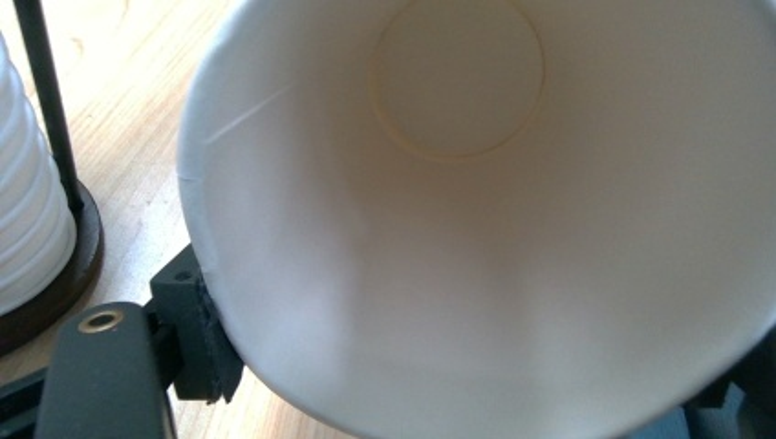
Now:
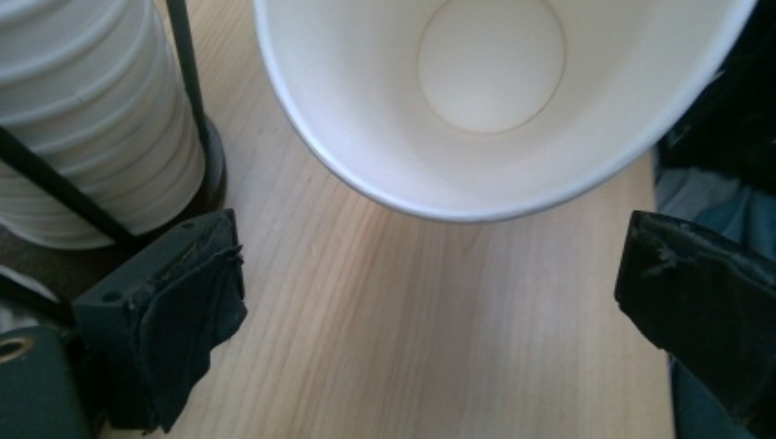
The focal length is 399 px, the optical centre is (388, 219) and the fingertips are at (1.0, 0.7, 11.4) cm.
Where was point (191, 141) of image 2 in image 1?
[56, 208]
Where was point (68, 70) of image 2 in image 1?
out of view
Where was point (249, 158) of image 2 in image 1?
[133, 230]
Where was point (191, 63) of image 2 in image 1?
[59, 118]
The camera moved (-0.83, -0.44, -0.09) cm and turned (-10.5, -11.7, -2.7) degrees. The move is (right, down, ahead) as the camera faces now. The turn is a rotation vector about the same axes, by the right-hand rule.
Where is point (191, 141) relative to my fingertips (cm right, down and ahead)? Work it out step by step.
In image 1: (56, 208)
Lens distortion: small, but the shift is too small to rely on once the turn is undone
Depth by eye ≈ 17.5 cm
Right of the camera = (x − centre x) × depth / focal length = (191 − 388) × 17.5 / 399 = -8.6 cm
Down from the camera = (y − centre y) × depth / focal length = (141 − 219) × 17.5 / 399 = -3.4 cm
Offset = (right, down, depth) − fingertips = (-8.6, -3.4, 17.5) − (1.0, 0.7, 11.4) = (-9.6, -4.1, 6.1) cm
Would closing now pinch that exact spot? no
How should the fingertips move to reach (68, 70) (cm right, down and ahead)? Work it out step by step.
In image 1: out of view, so can't triangulate
Depth by eye ≈ 10.2 cm
Right of the camera ≈ -8.3 cm
Down from the camera ≈ -3.9 cm
Offset = (right, down, depth) − fingertips = (-8.3, -3.9, 10.2) − (1.0, 0.7, 11.4) = (-9.3, -4.6, -1.2) cm
Would closing now pinch that exact spot? no
